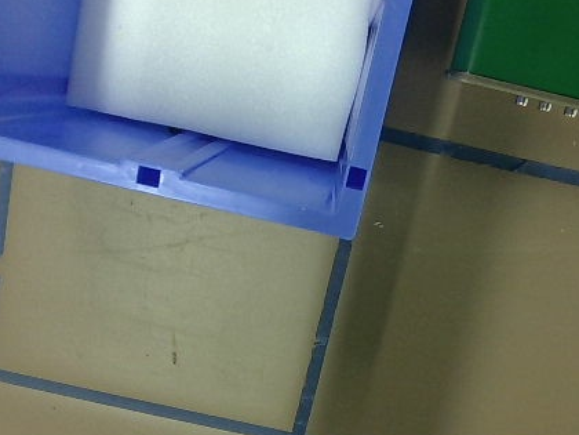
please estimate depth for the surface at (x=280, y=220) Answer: Around 30.3cm.
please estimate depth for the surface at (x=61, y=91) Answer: Around 39.9cm.
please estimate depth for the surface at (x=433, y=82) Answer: Around 41.8cm.
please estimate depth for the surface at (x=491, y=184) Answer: Around 42.8cm.
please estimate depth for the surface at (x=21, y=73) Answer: Around 34.9cm.
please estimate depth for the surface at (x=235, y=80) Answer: Around 39.7cm.
